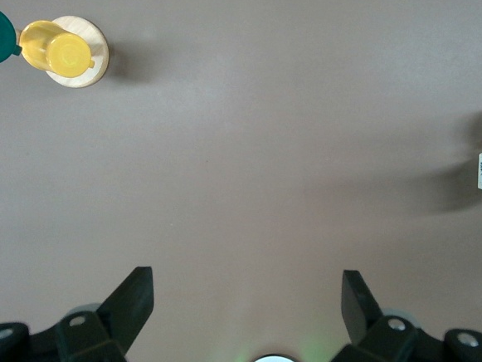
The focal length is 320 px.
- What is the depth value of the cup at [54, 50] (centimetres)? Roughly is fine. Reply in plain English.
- The range from the camera to the cup at [54, 50] is 47 centimetres.
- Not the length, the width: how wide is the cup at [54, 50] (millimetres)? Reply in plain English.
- A gripper closing on the cup at [54, 50] needs an opening of about 69 millimetres.
